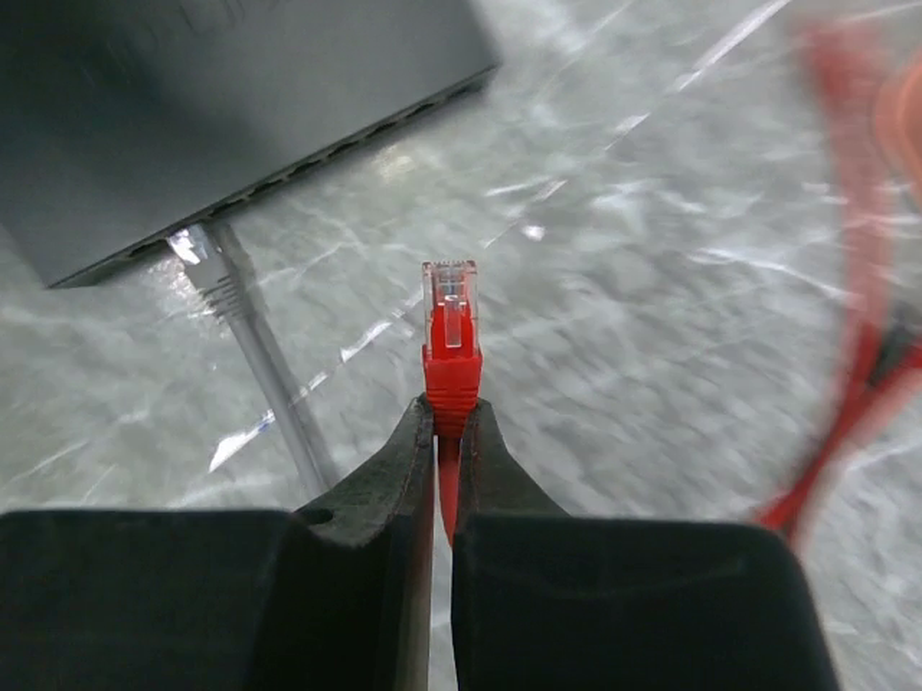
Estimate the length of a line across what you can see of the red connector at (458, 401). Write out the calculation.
Physical size ≈ 1.1 cm
Endpoints: (430, 403), (476, 401)
Size in the image = sqrt((476 - 430)^2 + (403 - 401)^2) = 46 px
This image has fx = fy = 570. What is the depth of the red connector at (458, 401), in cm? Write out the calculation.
Depth = focal length * physical size / size in the image = 570 * 1.1 / 46 = 13.6 cm
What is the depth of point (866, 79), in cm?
22.7
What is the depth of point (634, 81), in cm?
21.3
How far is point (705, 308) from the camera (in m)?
0.231
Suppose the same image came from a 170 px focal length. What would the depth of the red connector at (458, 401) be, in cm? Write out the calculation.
Depth = focal length * physical size / size in the image = 170 * 1.1 / 46 = 4.1 cm
